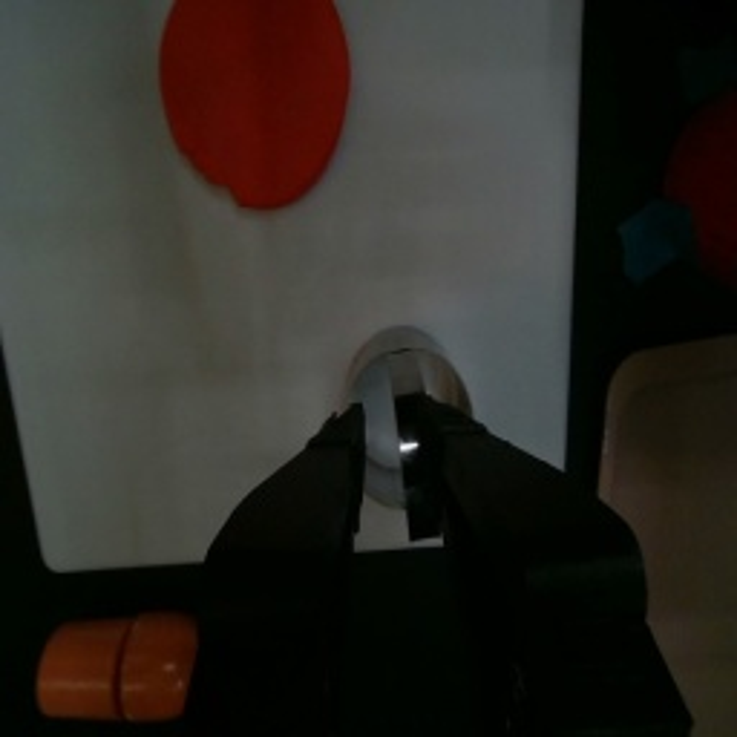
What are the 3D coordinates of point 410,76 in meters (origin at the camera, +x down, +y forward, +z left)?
(-0.090, 0.184, -0.017)

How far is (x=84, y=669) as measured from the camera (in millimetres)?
216

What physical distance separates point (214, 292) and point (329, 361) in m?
0.056

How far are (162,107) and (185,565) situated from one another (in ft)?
0.528

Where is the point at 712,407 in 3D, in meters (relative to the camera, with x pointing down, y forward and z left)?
(0.014, 0.215, -0.166)

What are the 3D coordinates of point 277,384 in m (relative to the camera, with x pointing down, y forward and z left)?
(0.006, 0.209, 0.042)

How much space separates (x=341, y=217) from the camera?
7.67 inches

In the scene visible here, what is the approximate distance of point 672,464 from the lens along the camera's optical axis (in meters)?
0.221

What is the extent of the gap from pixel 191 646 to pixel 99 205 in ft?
0.524

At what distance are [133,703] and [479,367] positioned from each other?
8.06 inches

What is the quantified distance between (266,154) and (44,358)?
0.409ft

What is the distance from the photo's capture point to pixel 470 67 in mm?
184

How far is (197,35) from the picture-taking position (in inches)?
6.95

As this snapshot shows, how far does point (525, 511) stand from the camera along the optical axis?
0.263 feet

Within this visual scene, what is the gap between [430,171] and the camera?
7.55 inches

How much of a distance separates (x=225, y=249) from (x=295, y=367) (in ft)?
0.162

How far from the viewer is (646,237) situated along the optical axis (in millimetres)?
199

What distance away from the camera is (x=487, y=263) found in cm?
20.0
